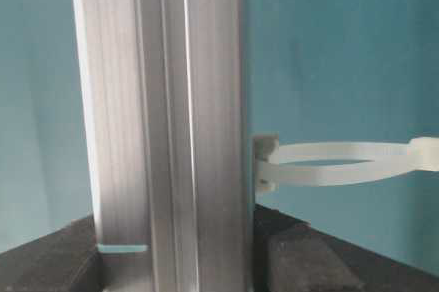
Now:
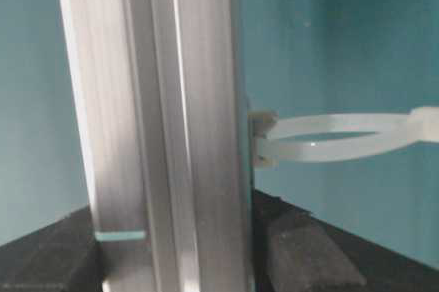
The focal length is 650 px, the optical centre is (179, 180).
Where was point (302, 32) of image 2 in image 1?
[309, 110]
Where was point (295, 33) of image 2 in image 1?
[304, 111]
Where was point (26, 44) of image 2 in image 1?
hidden
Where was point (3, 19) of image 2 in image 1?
hidden
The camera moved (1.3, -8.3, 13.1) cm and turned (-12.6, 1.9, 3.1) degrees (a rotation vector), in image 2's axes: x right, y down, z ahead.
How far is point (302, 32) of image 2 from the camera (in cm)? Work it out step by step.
Same point in image 1: (309, 110)
Lens distortion: small
Without the rotation = (309, 110) rotated by (12.6, -1.9, -3.1) degrees = (285, -46)
Parallax in y = -46 - 32 = -78 px
Pixels from centre = -46 - 180 = -226 px
Depth = (focal length * move down - pixels from centre * move ahead) / parallax = (650 * (-8.3) - (-226) * 13.1) / (-78) = (-5395 - (-2960.6)) / (-78) = -2434.4 / (-78) = 31.2 cm
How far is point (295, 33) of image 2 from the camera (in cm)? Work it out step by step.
Same point in image 1: (304, 111)
Lens distortion: small
Without the rotation = (304, 111) rotated by (12.6, -1.9, -3.1) degrees = (279, -45)
Parallax in y = -45 - 33 = -78 px
Pixels from centre = -45 - 180 = -225 px
Depth = (focal length * move down - pixels from centre * move ahead) / parallax = (650 * (-8.3) - (-225) * 13.1) / (-78) = (-5395 - (-2947.5)) / (-78) = -2447.5 / (-78) = 31.4 cm
